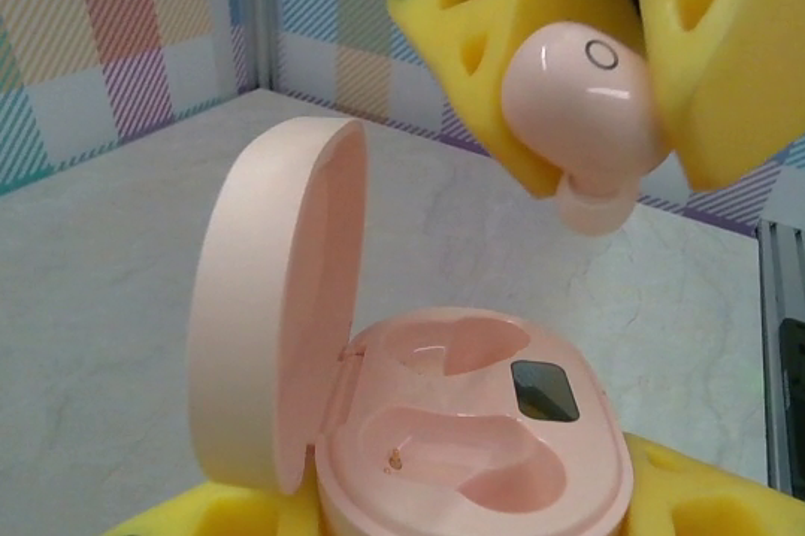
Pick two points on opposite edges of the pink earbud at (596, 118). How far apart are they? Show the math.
Actual size: about 1.4 cm
Opposite edges: (536, 153), (648, 88)
Size in the image = sqrt((648 - 536)^2 + (153 - 88)^2) = 129 px
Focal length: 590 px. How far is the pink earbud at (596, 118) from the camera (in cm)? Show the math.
Distance = focal length * actual size / size in the image = 590 * 1.4 / 129 = 6.4 cm
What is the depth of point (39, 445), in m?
0.351
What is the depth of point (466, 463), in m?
0.073
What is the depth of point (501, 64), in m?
0.072
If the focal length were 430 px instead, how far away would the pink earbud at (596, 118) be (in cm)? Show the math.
Distance = focal length * actual size / size in the image = 430 * 1.4 / 129 = 4.7 cm
